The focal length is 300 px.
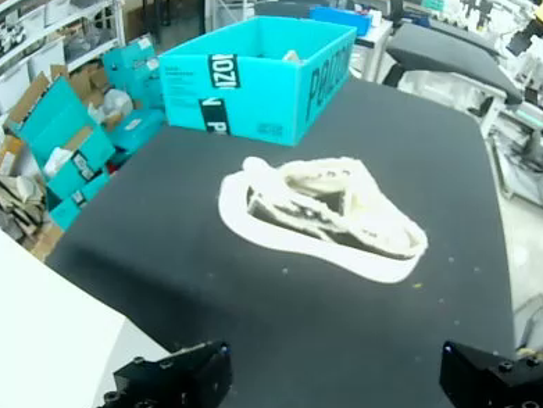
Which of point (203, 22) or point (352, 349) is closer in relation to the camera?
point (352, 349)

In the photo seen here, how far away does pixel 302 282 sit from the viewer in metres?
0.332

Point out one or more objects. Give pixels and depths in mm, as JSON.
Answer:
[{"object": "sneaker", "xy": [322, 211], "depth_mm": 282}, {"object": "shoebox", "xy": [256, 78], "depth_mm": 442}]

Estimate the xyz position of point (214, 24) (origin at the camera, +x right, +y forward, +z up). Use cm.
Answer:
(-82.4, 314.2, 224.6)

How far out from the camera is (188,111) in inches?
21.33

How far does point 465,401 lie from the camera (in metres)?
0.062

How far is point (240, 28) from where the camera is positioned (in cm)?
67.3

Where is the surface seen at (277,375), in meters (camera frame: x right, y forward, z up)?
(-0.001, 0.257, -0.169)

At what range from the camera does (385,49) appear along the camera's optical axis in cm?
116.3

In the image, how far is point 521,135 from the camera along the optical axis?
201.9cm

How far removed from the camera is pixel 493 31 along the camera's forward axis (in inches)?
104.86

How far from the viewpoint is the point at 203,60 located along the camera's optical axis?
45.0 centimetres

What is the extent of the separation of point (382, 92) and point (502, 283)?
0.575 m

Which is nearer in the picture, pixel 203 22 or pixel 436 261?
pixel 436 261

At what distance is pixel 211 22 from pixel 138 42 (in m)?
1.701

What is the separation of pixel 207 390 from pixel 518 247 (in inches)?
69.94

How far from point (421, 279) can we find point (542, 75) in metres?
3.973
